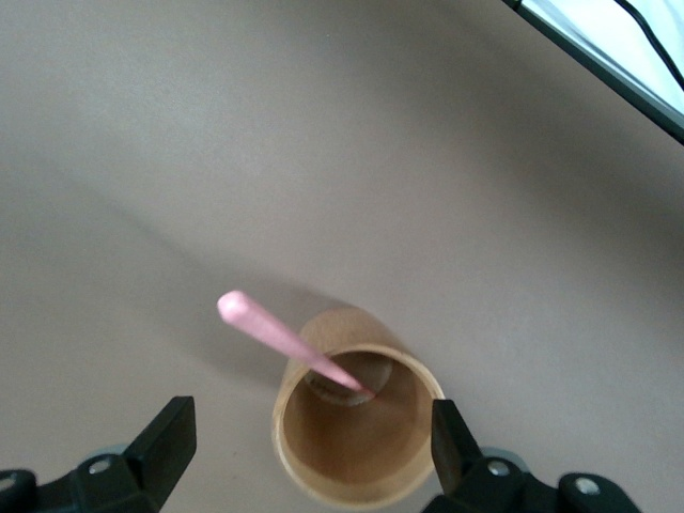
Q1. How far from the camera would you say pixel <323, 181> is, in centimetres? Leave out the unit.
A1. 31.2

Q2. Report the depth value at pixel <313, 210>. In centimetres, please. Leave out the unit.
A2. 31.2

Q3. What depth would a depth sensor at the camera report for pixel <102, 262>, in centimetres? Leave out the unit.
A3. 30.1

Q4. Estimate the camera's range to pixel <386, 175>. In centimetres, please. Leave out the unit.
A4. 31.5

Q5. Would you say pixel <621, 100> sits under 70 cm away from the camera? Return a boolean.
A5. True

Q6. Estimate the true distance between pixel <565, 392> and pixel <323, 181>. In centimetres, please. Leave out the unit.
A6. 25.6

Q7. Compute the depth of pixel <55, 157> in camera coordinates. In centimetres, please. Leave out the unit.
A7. 29.7

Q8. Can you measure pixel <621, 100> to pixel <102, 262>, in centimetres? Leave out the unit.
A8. 41.9

